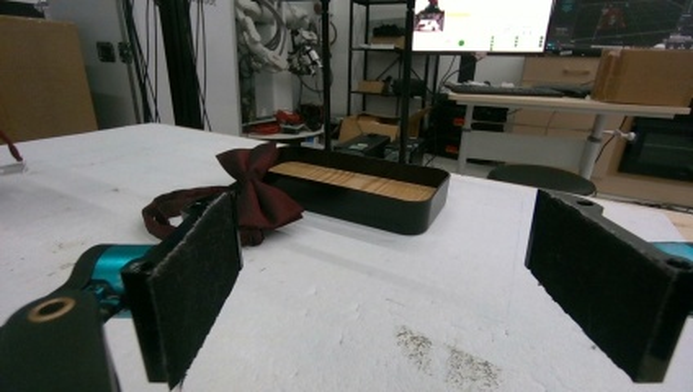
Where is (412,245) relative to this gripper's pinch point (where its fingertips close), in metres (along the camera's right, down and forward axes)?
(0.041, 0.032, 0.157)

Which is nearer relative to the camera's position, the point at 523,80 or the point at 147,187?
the point at 147,187

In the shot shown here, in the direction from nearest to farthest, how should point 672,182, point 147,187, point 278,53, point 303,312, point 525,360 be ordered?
point 525,360
point 303,312
point 147,187
point 672,182
point 278,53

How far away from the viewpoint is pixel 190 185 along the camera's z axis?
1.228ft

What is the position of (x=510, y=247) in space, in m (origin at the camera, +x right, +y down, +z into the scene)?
(0.125, 0.040, 0.269)

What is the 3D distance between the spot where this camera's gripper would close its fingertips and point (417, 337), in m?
0.100

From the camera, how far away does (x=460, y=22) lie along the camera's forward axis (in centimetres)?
155.5

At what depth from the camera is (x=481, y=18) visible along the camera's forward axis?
1529 millimetres

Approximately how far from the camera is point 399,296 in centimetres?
21.2

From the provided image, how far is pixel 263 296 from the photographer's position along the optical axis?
209 millimetres

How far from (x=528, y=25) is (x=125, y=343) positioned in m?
1.784

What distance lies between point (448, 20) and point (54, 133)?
1931 mm

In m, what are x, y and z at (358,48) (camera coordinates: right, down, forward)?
(0.102, -1.221, 2.940)

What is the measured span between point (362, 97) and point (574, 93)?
1997mm

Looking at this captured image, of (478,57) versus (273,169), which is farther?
(478,57)

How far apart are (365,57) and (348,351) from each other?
127.50 inches

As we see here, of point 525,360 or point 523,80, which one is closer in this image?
point 525,360

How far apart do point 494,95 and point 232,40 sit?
199.0cm

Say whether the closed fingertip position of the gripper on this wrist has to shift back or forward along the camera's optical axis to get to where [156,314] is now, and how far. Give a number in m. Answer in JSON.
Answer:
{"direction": "back", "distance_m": 0.054}

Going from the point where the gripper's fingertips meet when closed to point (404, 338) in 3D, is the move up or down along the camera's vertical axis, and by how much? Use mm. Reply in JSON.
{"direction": "down", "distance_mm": 67}

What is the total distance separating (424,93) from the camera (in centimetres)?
286.2

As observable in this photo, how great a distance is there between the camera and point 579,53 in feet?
4.953

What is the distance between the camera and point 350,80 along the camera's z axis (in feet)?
10.115

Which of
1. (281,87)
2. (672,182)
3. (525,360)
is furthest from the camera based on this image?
(281,87)

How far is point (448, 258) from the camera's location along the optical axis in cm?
25.2

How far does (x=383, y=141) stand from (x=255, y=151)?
1.560 m

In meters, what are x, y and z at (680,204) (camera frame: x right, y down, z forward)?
(1.906, 0.055, 2.014)
